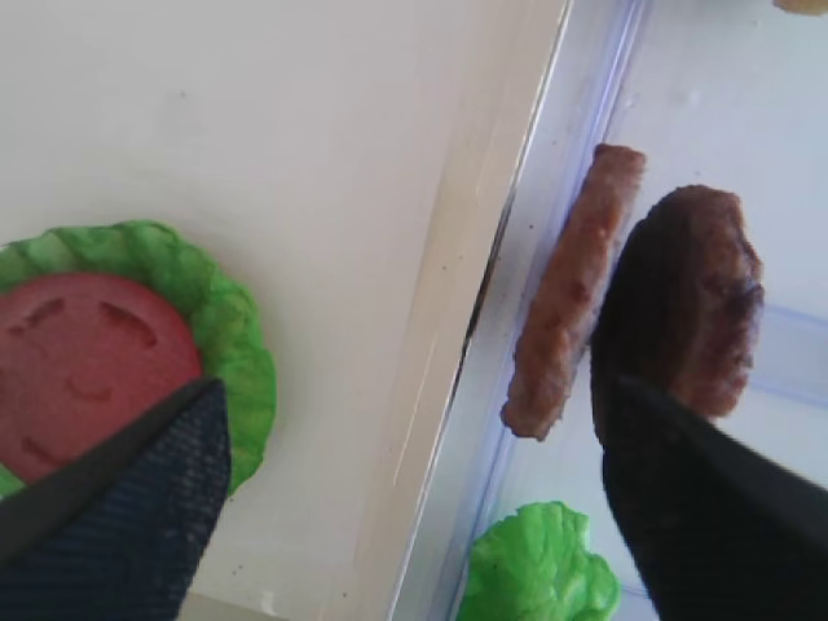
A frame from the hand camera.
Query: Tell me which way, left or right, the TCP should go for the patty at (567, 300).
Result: Right.
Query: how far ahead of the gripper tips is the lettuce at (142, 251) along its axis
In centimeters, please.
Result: 11 centimeters.
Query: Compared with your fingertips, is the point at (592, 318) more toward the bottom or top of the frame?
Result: Top.
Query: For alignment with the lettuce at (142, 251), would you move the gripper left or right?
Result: Left.
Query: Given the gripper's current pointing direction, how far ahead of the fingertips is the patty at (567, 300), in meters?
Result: 0.04 meters.
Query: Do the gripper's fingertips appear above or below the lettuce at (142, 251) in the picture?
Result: Below.
